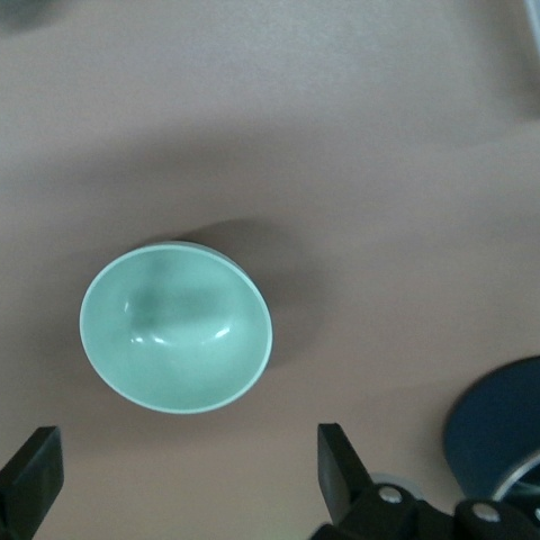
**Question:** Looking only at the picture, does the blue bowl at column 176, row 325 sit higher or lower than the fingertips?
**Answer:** Higher.

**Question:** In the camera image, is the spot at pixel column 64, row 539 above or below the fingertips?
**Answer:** Below.

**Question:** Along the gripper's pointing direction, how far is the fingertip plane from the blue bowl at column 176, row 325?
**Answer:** 19.3 centimetres.

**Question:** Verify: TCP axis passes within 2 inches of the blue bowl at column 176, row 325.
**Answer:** Yep.

